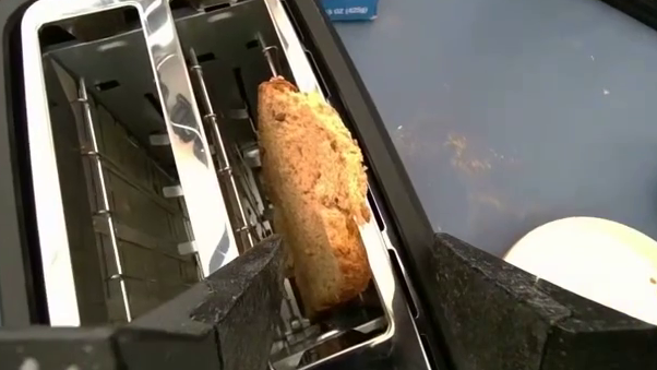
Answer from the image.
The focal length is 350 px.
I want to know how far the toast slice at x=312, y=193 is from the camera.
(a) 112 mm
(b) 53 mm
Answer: a
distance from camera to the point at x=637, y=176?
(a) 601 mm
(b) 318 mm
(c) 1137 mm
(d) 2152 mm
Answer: b
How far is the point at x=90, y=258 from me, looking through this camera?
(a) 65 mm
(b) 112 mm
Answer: b
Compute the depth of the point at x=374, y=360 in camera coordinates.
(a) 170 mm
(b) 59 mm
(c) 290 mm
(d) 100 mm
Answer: d
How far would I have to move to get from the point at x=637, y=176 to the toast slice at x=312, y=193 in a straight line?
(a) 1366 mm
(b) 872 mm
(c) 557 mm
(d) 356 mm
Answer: d
